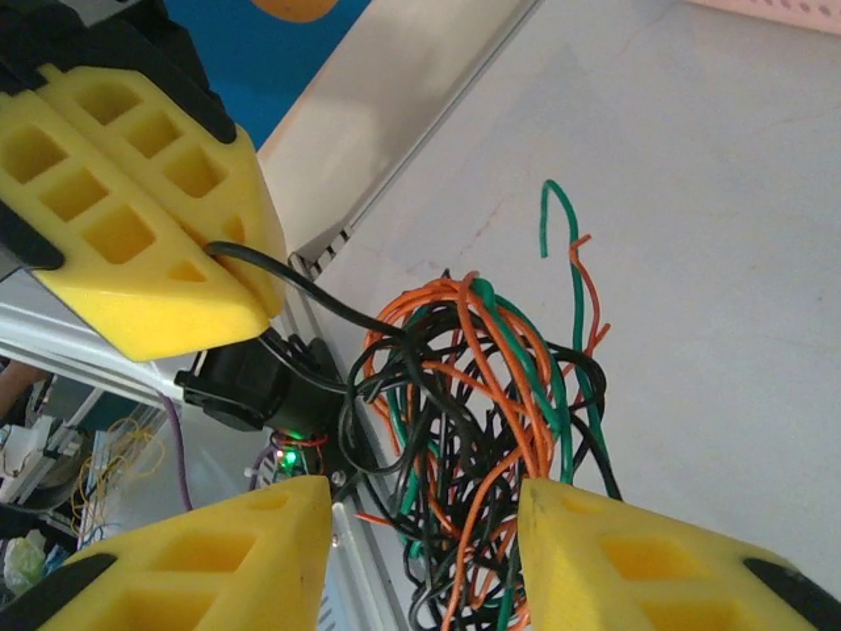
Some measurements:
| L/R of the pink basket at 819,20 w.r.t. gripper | right |
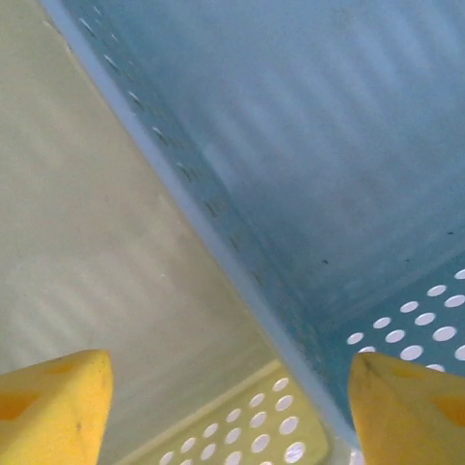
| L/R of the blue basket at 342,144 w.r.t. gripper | right |
